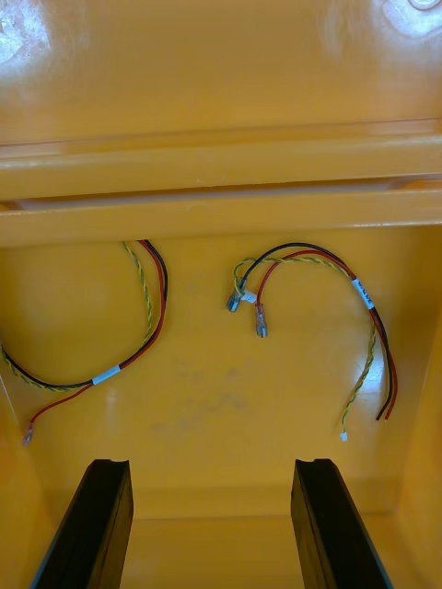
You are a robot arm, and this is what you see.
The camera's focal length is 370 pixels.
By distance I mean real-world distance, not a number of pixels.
measured distance the point at [277, 118] to the point at [114, 57]	86 millimeters
measured distance the point at [261, 101] to the point at [133, 403]	211 millimeters
measured distance the point at [325, 348] to the point at [292, 24]	185 millimeters
viewer distance to the point at [217, 78]	180 millimeters
